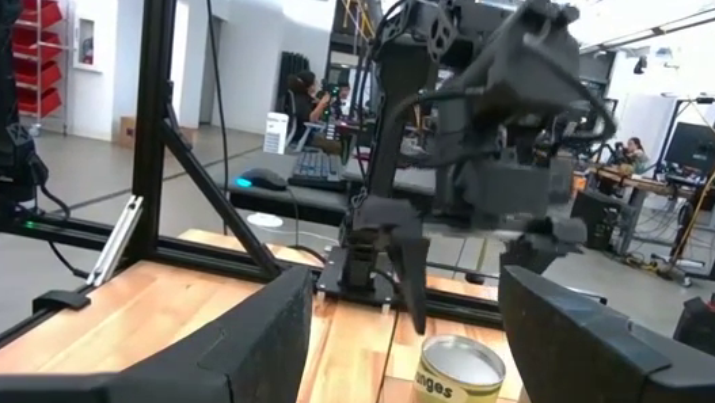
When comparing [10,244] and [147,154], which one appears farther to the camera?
[10,244]

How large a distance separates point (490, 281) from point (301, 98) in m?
4.042

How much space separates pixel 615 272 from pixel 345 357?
3.757 meters

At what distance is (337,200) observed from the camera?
3.569 ft

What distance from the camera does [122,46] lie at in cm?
488.5

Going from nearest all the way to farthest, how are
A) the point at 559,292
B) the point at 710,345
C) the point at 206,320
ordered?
the point at 559,292, the point at 206,320, the point at 710,345

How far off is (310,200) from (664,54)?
500.5 cm

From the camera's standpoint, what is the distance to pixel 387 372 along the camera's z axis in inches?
21.58

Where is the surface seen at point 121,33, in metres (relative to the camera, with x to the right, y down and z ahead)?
(-2.581, -1.841, 4.860)

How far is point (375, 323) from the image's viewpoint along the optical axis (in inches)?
25.99

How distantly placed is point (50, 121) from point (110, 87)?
0.791 metres

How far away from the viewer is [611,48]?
4.588 meters

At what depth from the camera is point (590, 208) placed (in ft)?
13.571

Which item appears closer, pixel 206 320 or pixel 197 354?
pixel 197 354

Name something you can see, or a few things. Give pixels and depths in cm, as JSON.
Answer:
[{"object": "upright silver-topped can", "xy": [461, 375], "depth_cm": 32.6}]

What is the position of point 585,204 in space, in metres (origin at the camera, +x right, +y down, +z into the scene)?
(2.214, 0.027, 4.179)

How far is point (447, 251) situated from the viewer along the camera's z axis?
2825 mm

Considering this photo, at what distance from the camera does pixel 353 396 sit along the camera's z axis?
0.493 meters
